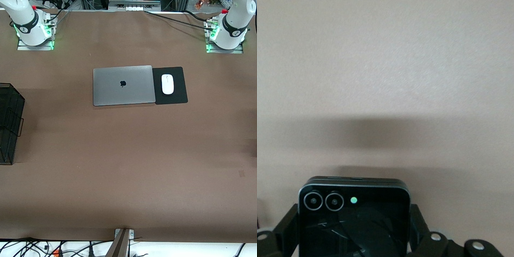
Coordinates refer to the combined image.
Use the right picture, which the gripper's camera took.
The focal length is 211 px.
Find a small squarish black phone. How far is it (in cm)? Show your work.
Position in the image: (353, 217)
Edges: (299, 218), (409, 218)
Apparent span = 409 - 299 = 110 px
Actual span ≈ 7.0 cm
Depth = focal length · actual span / apparent span = 211 · 7.0 / 110 = 13.4 cm
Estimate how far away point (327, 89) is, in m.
0.19
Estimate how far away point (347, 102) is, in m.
0.19
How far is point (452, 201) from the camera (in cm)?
19.3
